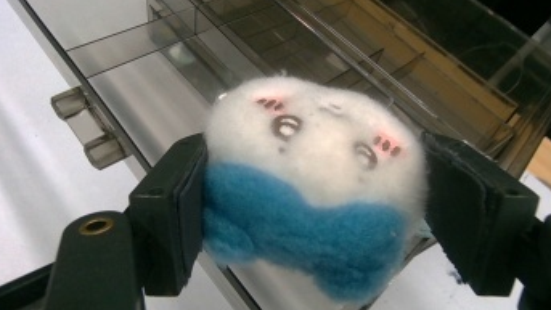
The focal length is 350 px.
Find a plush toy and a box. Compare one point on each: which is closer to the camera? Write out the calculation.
Plush toy: pixel (315, 188), depth ≈ 7.6 cm
Box: pixel (150, 44), depth ≈ 16.7 cm
Comparison: 7.6 < 16.7
Closer to the camera: plush toy
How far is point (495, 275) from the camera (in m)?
0.07
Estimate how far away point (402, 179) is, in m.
0.08
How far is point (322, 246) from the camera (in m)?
0.07
